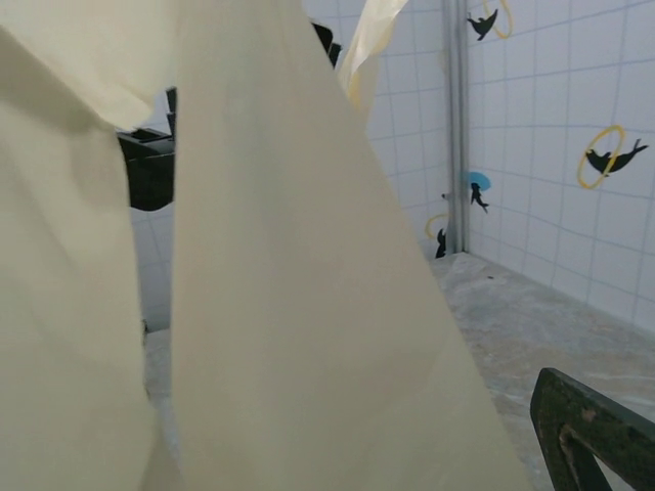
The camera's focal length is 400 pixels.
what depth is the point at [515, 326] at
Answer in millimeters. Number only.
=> 631
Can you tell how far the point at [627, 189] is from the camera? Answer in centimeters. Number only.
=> 59.0
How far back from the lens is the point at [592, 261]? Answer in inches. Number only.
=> 26.4
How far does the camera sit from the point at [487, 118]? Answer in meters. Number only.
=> 0.827
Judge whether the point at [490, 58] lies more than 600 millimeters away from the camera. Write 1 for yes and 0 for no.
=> 1
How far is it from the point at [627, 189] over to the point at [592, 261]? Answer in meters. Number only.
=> 0.136
